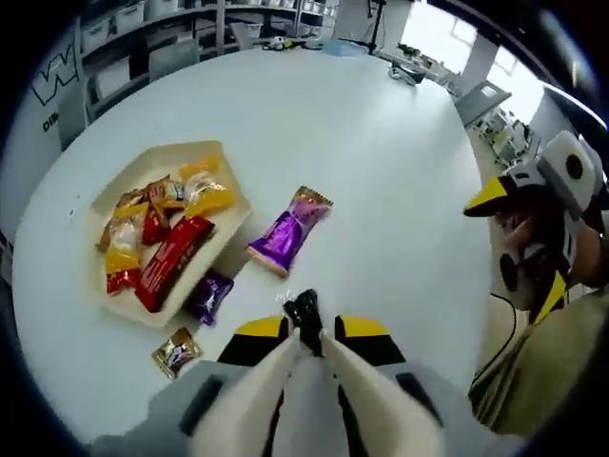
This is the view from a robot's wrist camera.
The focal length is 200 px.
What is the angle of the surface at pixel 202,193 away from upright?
77°.

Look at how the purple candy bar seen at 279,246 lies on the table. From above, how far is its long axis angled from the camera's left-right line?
58°.

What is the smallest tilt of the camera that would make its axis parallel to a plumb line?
32°.

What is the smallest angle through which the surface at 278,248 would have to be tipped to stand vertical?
74°.

